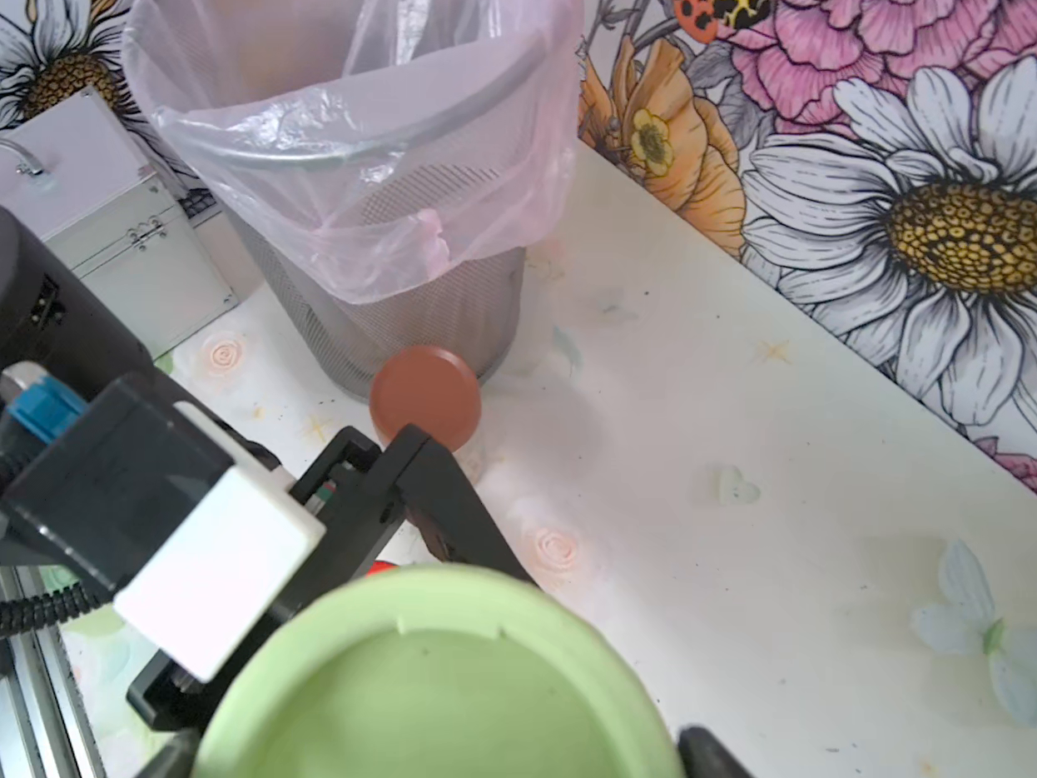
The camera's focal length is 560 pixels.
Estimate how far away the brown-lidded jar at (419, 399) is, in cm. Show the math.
Actual size ≈ 8.3 cm
Endpoints: (373, 381), (478, 423)
Apparent size = √((478 - 373)² + (423 - 381)²) = 113 px
Distance = focal length · actual size / apparent size = 560 · 8.3 / 113 = 41.1 cm
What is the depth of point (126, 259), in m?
0.495
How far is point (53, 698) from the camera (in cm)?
46.8
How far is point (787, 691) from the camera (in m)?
0.401
